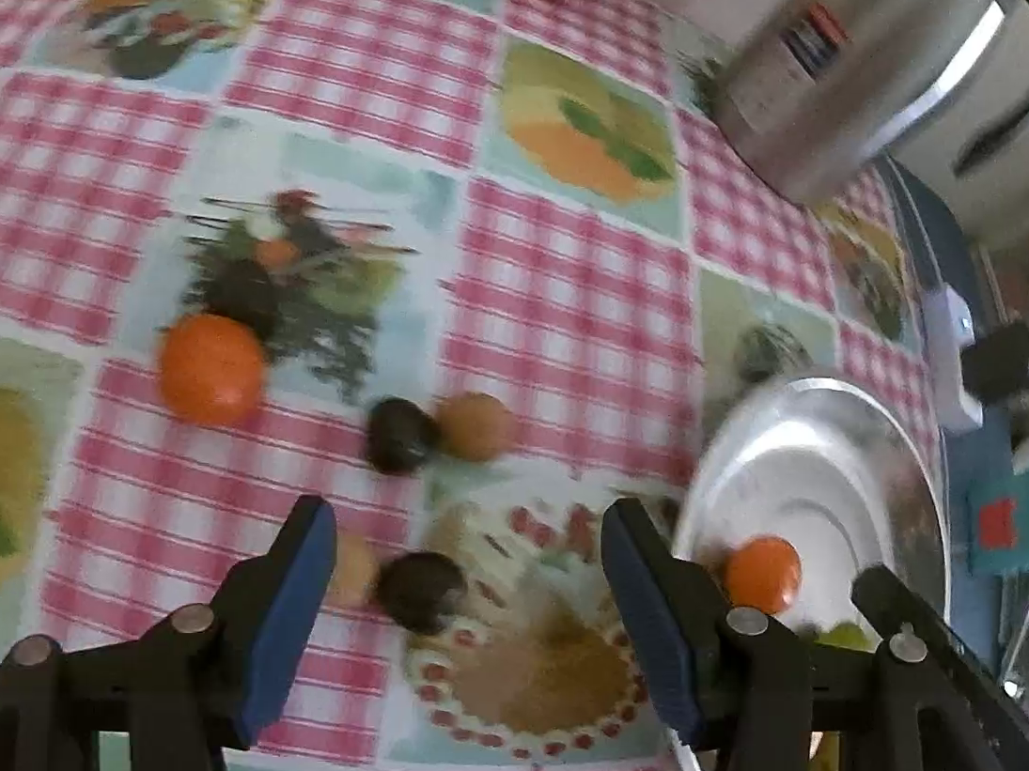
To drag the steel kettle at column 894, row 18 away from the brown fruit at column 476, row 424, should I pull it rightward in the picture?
Yes.
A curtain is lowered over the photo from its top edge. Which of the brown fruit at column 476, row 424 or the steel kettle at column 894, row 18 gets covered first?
The steel kettle.
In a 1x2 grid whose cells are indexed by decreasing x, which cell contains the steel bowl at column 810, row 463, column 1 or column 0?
Column 0.
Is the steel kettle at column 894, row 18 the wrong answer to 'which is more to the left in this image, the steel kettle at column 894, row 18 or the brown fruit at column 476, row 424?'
Yes.
